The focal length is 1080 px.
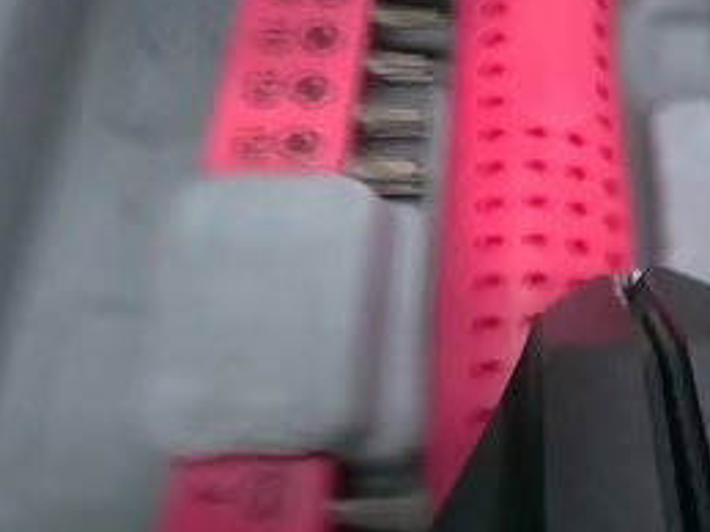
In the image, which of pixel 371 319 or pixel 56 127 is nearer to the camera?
pixel 371 319

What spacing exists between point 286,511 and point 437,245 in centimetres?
3.4

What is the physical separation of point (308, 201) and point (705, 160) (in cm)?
4.7

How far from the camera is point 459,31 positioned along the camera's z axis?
5.29 inches

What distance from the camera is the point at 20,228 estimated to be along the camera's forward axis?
13.5 centimetres

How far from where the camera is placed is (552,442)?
66 mm

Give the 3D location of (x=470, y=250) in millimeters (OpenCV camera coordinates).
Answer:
(12, -2, 116)

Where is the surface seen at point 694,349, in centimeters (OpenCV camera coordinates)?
(2.4, 0.6, 7.2)

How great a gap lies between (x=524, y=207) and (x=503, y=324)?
0.047 feet

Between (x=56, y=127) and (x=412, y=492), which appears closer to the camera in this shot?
(x=412, y=492)

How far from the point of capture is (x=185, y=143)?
140 mm

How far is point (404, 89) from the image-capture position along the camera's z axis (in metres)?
0.134

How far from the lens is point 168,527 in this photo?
108mm

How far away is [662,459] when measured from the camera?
0.066 meters

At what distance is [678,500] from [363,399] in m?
0.051

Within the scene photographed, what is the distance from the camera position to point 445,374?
0.111 metres

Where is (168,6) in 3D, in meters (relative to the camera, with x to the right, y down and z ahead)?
(-0.025, -0.036, 0.152)

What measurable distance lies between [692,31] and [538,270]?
45 mm

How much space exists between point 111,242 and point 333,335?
0.035m

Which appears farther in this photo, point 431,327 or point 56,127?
point 56,127

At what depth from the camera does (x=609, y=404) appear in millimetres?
69
